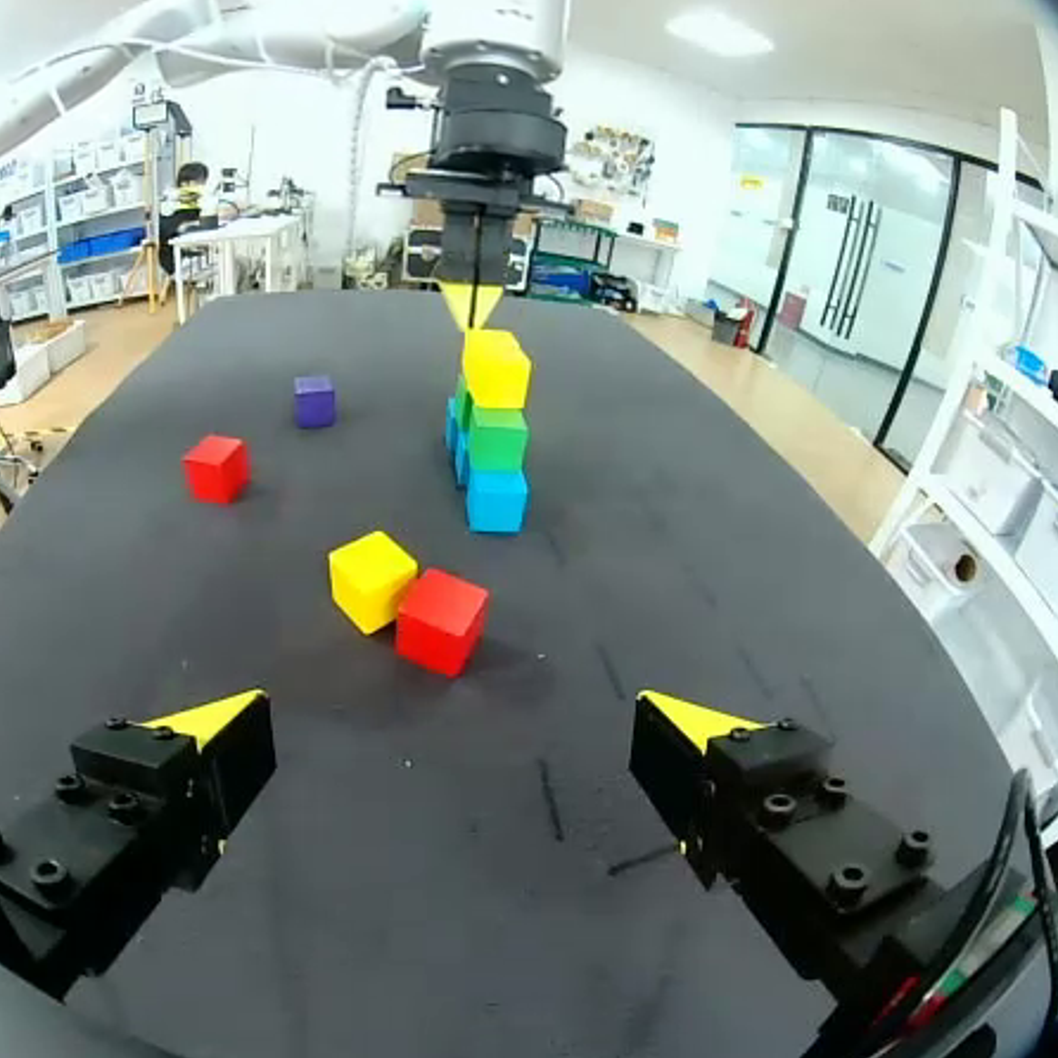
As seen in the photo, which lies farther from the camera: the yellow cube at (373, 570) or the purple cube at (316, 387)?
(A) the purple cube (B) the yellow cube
A
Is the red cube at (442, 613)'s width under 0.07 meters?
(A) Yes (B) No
A
